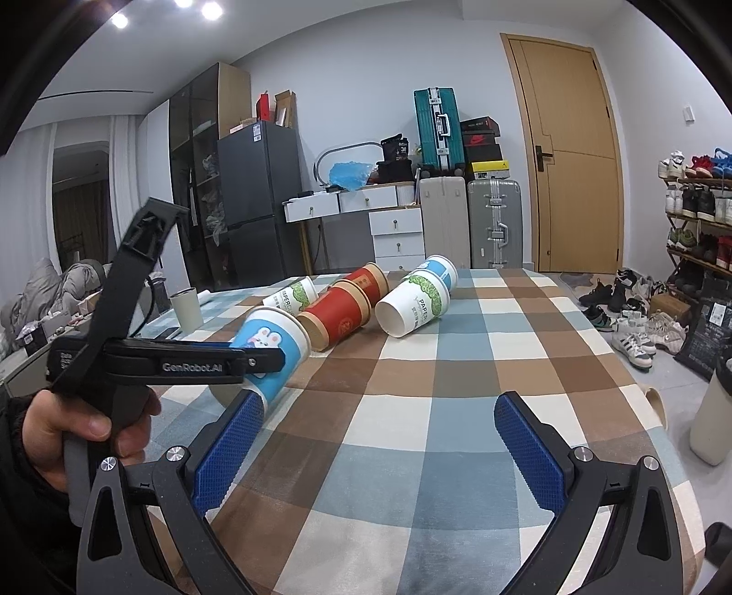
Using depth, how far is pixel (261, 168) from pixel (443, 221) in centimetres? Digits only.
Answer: 137.9
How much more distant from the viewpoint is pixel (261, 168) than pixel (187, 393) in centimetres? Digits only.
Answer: 147.0
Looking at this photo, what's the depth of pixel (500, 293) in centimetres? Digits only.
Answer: 46.8
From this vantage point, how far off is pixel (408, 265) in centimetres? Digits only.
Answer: 185.4
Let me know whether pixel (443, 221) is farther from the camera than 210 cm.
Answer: No.
